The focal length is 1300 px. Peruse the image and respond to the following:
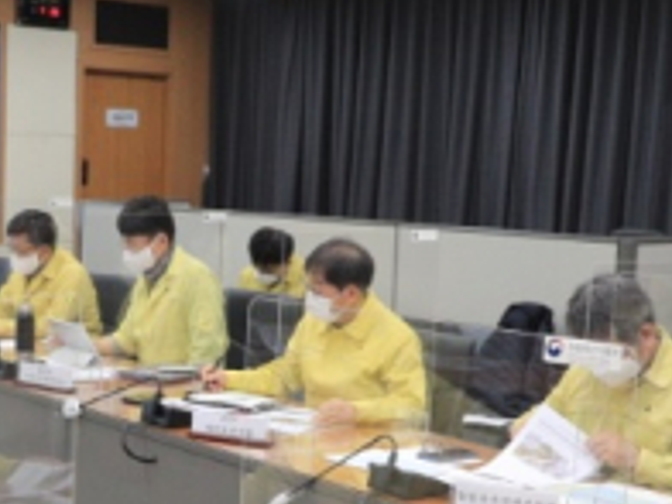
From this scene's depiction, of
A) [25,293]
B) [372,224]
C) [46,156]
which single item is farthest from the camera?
[46,156]

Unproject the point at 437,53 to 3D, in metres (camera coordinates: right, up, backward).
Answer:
(0.63, 1.30, -8.92)

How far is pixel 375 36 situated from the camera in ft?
29.8

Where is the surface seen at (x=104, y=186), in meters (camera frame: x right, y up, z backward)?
(-1.60, 0.46, -8.93)

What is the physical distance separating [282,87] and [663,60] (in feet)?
8.49

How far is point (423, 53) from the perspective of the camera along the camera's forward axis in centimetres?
895

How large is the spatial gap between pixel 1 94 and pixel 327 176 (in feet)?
8.08

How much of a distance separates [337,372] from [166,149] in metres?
5.63

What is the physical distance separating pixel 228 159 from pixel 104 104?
1.19m

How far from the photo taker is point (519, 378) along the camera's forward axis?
343 centimetres

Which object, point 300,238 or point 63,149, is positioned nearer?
point 300,238

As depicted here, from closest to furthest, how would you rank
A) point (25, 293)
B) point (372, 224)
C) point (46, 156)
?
point (25, 293) → point (372, 224) → point (46, 156)

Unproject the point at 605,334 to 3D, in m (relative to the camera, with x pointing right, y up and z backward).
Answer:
(0.64, -0.20, -3.34)

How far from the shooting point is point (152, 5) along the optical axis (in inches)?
357

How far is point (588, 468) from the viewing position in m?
2.93

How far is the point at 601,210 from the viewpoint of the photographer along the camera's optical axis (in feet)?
27.4

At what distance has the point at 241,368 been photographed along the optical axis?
4776 millimetres

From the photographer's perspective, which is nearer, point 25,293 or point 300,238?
point 25,293

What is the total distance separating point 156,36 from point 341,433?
632cm

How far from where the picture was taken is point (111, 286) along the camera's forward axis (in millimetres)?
6077

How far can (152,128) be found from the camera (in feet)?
30.5

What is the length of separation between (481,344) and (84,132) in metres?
5.39
